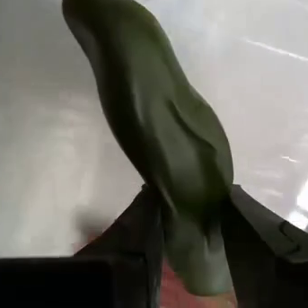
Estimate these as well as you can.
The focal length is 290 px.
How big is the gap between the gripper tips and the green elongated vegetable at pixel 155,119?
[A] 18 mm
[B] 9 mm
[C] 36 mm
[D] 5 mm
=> C
